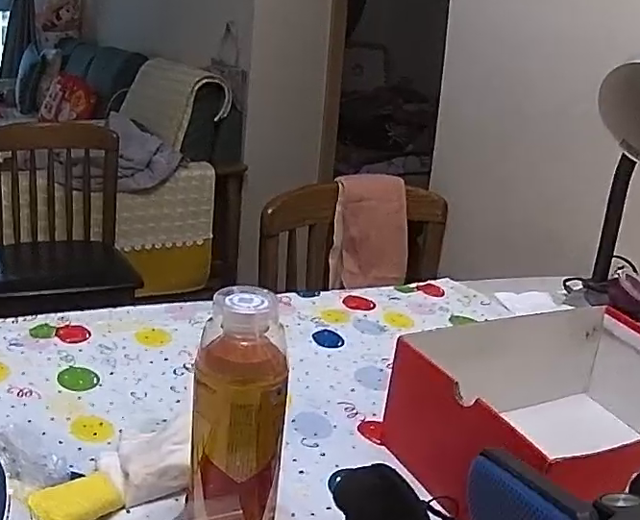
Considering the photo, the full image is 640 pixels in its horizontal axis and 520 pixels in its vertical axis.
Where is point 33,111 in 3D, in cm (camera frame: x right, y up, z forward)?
(-163.2, 86.5, 385.0)

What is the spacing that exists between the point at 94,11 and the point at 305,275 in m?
3.346

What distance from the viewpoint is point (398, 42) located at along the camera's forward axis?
4347mm

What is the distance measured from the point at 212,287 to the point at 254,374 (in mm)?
1919

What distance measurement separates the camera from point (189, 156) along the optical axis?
2267mm

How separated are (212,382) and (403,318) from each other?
478mm

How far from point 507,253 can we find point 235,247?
4.016 ft

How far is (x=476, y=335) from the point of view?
2.115ft

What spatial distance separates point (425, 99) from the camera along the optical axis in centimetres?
398.5

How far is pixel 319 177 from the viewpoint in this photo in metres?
2.534

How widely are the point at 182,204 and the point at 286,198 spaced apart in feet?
2.982

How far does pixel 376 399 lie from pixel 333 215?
76.2 cm

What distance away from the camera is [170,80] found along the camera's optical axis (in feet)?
7.903

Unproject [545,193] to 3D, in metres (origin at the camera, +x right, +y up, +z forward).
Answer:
(0.409, 0.120, 1.258)

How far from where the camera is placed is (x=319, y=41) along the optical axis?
2361mm

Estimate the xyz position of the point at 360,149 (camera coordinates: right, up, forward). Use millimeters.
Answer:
(221, 584, 3789)

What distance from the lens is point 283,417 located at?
47.2cm

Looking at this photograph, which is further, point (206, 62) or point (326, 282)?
point (206, 62)

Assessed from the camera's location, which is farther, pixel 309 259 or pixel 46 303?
pixel 46 303

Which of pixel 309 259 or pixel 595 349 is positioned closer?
pixel 595 349

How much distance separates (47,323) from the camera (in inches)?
30.79

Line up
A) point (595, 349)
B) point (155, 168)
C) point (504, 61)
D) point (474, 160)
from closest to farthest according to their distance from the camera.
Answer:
point (595, 349) < point (504, 61) < point (474, 160) < point (155, 168)

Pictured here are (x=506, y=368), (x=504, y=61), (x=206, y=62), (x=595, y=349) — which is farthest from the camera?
(x=206, y=62)
